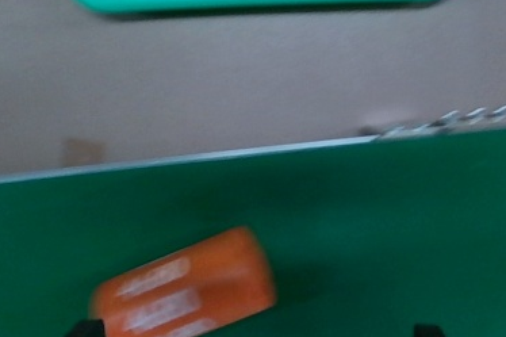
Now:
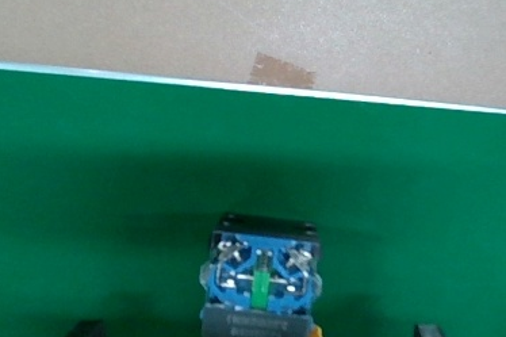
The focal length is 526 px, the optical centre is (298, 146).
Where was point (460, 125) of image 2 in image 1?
[147, 180]
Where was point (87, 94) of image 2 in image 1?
out of view
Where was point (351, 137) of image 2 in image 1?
[81, 200]
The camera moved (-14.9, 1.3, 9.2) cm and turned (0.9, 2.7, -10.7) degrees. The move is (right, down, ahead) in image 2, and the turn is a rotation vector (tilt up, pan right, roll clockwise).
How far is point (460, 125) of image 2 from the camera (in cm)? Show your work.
Same point in image 1: (147, 180)
Lens distortion: small
With the camera's turn undone = (147, 180) rotated by (-0.9, -2.7, 10.7) degrees = (115, 157)
Disparity in x = 115 - 460 = -345 px
Pixels from centre = 115 - 298 = -183 px
Depth = (focal length · move right - pixels from centre · move ahead) / disparity = (526 · (-14.9) - (-183) · 9.2) / (-345) = (-7837.4 - (-1683.6)) / (-345) = -6153.8 / (-345) = 17.8 cm
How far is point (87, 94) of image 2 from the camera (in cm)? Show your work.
Same point in image 1: out of view, so can't triangulate
Depth ≈ 17.6 cm
